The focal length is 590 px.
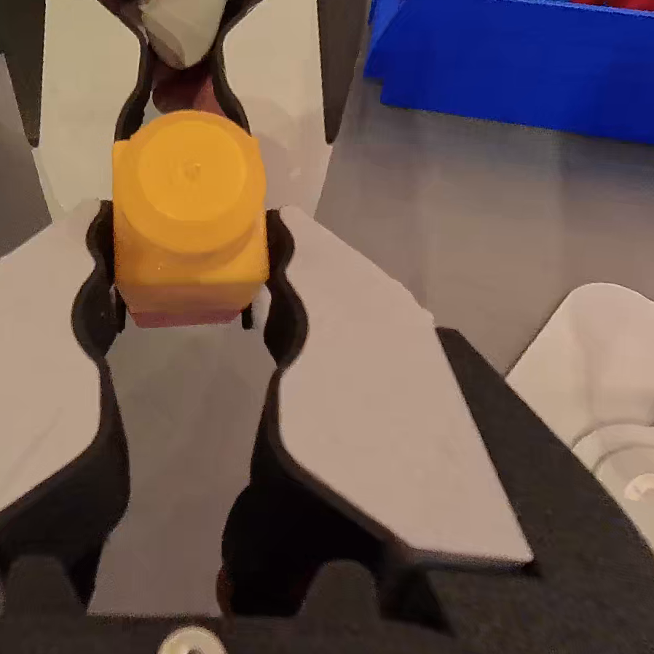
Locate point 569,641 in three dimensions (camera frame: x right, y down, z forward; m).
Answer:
(0.021, 0.028, 0.065)

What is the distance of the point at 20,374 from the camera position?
0.246ft

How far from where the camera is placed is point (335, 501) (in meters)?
0.071

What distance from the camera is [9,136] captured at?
37.1 centimetres

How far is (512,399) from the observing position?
8.9 centimetres

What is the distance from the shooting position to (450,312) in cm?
37.2

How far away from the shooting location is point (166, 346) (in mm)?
329

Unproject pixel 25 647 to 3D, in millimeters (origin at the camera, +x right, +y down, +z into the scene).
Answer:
(-26, 27, 49)

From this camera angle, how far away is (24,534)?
61 millimetres

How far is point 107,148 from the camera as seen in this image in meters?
0.144

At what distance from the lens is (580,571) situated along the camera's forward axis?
7.1 centimetres
